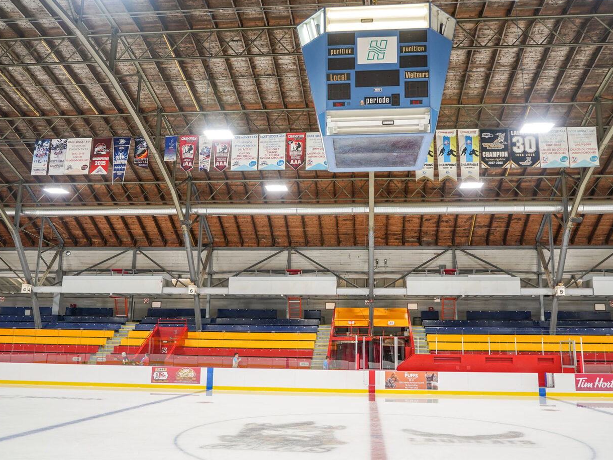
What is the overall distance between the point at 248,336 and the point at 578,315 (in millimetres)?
21205

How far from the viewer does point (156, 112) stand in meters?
22.8

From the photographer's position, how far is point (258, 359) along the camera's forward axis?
2144 cm

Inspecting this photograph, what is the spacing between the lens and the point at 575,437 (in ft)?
31.8

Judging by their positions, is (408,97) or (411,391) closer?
(408,97)

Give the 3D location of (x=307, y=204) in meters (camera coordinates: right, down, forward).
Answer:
(0.08, -1.48, 29.20)

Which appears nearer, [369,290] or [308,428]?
[308,428]

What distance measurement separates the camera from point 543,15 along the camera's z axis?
1738 cm

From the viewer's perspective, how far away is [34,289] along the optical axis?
30.0m

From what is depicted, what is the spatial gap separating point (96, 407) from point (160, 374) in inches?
288

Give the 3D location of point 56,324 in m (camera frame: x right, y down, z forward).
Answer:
(-16.00, 6.02, 32.20)

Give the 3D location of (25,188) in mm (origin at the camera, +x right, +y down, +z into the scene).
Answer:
(-16825, -2485, 30399)

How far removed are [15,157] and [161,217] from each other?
8592mm

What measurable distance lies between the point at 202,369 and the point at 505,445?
14770 millimetres

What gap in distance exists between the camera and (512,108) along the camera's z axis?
22.8 meters

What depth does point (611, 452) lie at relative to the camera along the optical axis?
8.19 meters

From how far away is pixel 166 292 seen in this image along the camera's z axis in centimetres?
3026

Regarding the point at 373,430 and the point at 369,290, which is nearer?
the point at 373,430

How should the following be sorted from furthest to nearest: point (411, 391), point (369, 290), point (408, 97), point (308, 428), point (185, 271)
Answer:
point (185, 271)
point (369, 290)
point (411, 391)
point (308, 428)
point (408, 97)

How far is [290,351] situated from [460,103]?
15129 millimetres

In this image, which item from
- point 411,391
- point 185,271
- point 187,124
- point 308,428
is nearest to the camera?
point 308,428

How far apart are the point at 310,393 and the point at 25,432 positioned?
12.2 m

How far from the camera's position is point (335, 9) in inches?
353
